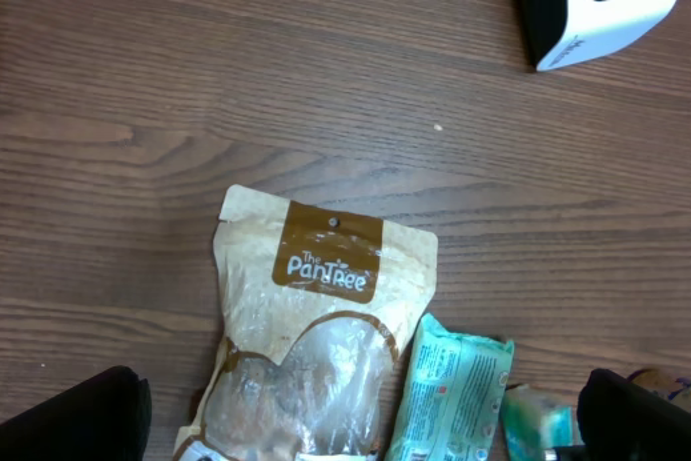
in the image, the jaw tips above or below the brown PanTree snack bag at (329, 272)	Below.
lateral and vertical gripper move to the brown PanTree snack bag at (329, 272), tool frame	Left: 1 inch, then down: 3 inches.
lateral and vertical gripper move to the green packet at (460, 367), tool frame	Move 3 inches to the right and 6 inches down.
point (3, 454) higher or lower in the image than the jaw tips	Lower.
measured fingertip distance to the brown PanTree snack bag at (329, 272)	8 inches.
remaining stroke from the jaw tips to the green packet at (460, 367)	6 inches.
